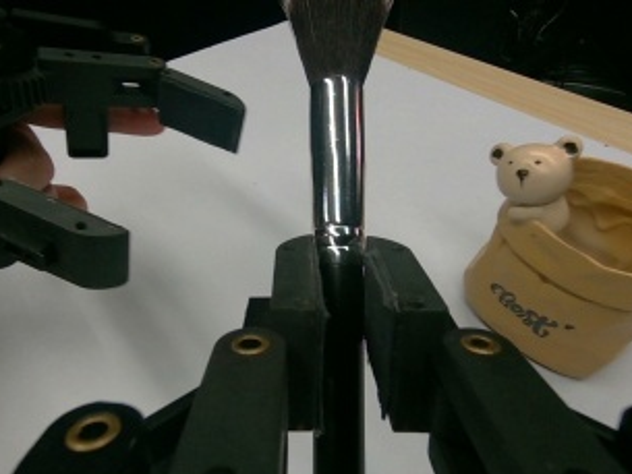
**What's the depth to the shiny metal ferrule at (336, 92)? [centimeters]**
8.8 cm.

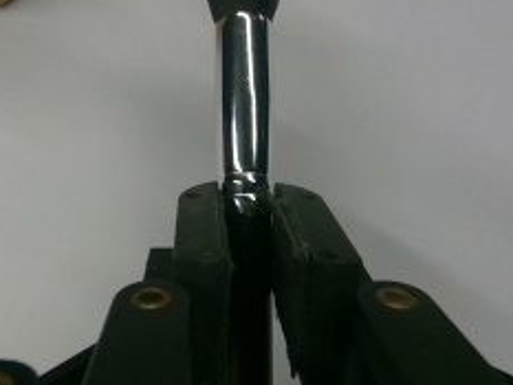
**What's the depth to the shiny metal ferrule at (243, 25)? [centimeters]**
8.8 cm.

